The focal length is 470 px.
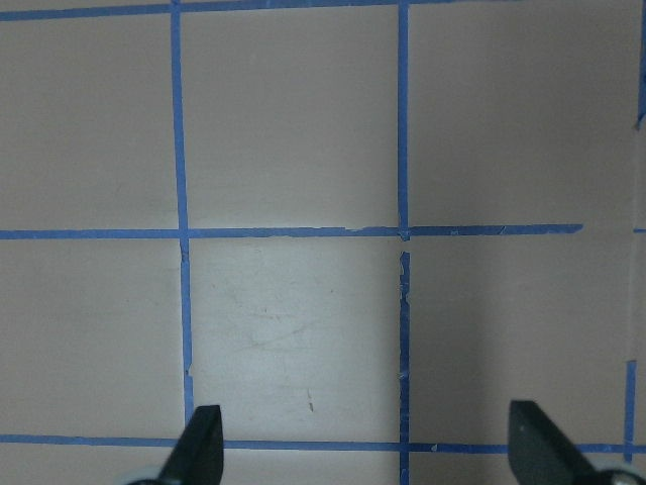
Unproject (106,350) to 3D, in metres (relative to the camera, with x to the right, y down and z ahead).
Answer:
(-0.247, 0.119, 0.528)

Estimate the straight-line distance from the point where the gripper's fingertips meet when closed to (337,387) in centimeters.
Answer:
37.0

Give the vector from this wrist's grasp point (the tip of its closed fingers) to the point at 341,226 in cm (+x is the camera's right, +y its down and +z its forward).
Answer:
(0.5, -7.6, 34.2)

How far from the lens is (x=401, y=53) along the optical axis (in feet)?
1.592

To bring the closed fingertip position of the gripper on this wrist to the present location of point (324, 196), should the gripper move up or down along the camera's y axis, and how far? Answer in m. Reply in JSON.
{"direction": "up", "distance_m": 0.109}

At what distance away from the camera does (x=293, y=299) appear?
20.14 inches

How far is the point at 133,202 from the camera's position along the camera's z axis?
51.3 cm

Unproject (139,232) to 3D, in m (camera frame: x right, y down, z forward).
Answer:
(-0.205, -0.013, 0.515)

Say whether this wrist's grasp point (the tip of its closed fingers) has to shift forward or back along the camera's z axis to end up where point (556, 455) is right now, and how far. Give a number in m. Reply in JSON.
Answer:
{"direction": "back", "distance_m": 0.046}

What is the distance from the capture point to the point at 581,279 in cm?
49.3

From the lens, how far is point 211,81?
1.635ft

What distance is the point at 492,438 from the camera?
511mm

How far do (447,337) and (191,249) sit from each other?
295 millimetres

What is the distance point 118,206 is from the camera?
514 mm

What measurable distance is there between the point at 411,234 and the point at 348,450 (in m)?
0.249

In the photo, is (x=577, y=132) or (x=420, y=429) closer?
(x=577, y=132)

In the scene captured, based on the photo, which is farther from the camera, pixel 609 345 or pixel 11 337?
pixel 11 337

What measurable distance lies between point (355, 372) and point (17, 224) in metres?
0.411

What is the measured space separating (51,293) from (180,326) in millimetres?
151

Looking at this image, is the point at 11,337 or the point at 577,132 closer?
the point at 577,132

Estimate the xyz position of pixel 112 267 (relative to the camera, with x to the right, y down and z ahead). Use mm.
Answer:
(-237, 25, 520)

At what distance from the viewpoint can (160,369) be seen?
0.526m

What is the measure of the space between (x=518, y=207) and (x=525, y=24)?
0.610 feet

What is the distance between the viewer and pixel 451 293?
0.502 metres

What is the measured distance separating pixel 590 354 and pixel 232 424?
0.398 m
